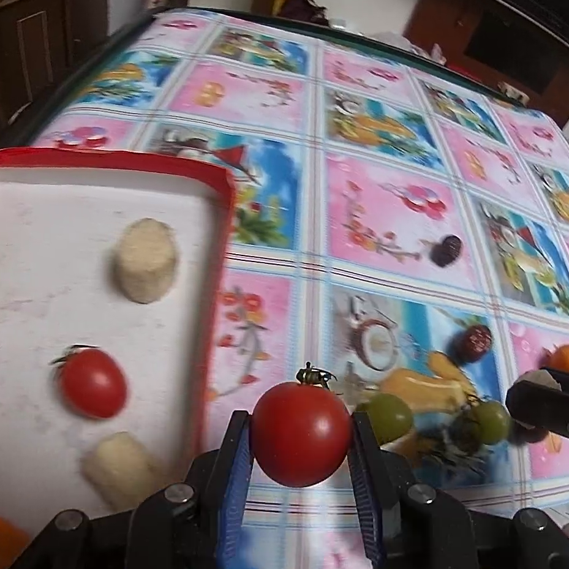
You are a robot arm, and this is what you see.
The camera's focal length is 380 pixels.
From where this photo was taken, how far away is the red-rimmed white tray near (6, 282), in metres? 0.176m
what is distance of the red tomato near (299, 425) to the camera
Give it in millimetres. 99mm
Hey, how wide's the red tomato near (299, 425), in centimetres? 2.9cm
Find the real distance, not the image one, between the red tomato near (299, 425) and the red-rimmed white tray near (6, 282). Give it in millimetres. 200mm
